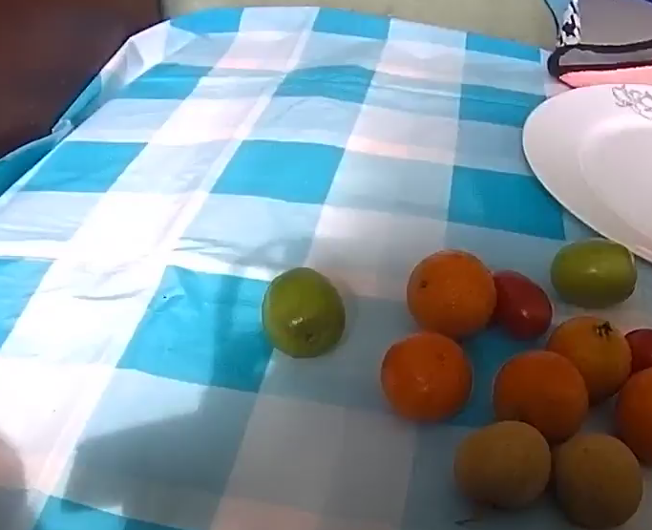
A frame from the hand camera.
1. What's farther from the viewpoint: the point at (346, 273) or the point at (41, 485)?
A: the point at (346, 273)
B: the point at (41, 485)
A
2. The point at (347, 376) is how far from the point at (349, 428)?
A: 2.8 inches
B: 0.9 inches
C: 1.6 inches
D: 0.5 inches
B
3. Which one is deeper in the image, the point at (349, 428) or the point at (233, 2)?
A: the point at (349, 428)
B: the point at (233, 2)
B
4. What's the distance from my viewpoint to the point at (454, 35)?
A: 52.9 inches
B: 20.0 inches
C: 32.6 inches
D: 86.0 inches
B
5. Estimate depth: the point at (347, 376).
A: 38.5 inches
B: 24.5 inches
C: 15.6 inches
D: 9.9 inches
D
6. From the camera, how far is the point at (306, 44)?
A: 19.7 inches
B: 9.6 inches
A
